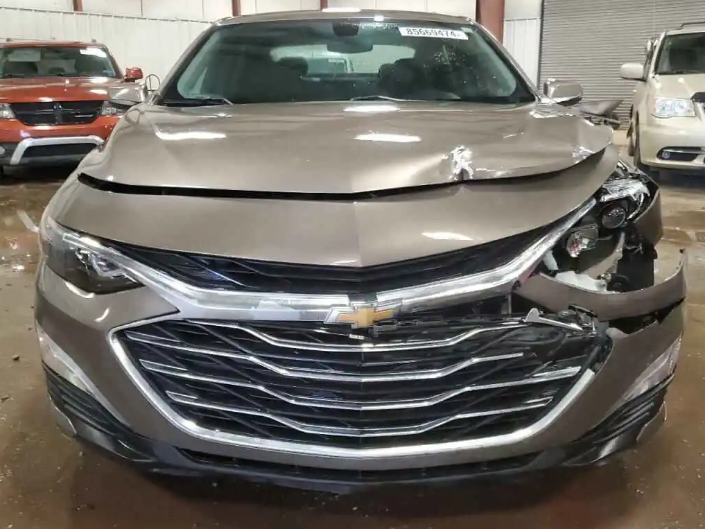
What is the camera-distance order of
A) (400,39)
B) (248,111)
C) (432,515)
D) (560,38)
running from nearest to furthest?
(432,515), (248,111), (400,39), (560,38)

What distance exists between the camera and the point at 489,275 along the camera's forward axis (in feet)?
4.19

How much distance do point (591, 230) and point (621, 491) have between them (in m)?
0.72

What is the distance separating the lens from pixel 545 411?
1346mm

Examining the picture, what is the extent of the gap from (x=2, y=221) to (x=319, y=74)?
3.52 metres

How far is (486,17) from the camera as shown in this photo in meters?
12.0

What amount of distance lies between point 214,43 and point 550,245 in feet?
6.12

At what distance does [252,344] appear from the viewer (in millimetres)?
1284

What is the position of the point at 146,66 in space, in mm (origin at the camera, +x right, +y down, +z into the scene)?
(-4130, -3964, 13188)

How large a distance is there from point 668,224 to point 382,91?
315 cm

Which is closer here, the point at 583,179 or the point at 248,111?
the point at 583,179

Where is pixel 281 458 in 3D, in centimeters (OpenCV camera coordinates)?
(-14, 38, 132)

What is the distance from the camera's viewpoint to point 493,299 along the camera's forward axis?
4.23ft

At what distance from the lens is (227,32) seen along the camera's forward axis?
270 cm

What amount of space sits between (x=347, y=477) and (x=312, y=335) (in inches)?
12.0

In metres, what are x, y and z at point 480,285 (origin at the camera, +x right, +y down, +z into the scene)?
(0.24, 0.04, 1.27)

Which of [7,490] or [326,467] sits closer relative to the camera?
[326,467]

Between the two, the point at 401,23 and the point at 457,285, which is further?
the point at 401,23

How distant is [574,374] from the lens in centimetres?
134

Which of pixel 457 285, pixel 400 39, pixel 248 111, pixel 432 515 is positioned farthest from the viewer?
pixel 400 39

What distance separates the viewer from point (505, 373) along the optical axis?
1.32m

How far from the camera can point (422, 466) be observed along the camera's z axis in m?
1.32

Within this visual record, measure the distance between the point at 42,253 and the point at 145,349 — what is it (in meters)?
0.41
